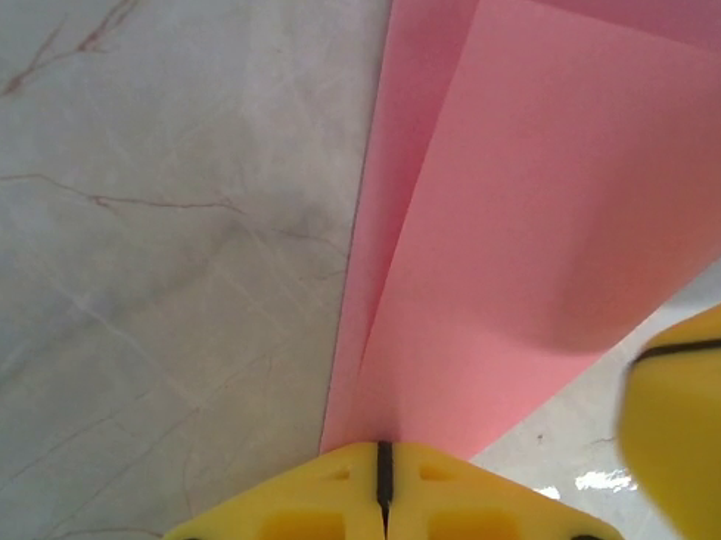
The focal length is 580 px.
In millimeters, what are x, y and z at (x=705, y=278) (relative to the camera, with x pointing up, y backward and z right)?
(-2, -109, 67)

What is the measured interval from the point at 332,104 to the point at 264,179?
0.50 inches

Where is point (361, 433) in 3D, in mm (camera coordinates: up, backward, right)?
(-25, -91, 0)

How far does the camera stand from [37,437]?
0.240 feet

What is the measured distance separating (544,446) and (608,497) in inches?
1.04

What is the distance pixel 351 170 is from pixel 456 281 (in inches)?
0.92

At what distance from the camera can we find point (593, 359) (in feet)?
0.34

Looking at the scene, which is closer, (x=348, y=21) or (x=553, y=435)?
(x=348, y=21)

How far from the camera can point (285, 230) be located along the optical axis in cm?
7.6

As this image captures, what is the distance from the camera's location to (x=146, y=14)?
0.06 metres

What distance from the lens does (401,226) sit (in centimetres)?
8.1

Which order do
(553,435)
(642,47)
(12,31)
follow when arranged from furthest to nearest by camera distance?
(553,435) > (642,47) > (12,31)

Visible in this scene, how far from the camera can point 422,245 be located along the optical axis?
82 mm

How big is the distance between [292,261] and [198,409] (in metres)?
0.02

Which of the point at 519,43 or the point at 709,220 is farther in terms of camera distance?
the point at 709,220

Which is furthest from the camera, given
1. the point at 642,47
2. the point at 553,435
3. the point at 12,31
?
the point at 553,435

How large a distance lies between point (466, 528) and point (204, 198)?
51mm

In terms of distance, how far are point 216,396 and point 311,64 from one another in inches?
1.79

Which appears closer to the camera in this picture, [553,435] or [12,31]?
[12,31]

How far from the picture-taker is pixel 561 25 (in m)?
0.08

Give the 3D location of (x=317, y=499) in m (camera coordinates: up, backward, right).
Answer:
(-0.028, -0.071, -0.005)

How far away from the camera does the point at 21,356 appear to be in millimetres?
69

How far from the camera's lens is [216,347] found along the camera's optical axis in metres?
0.08
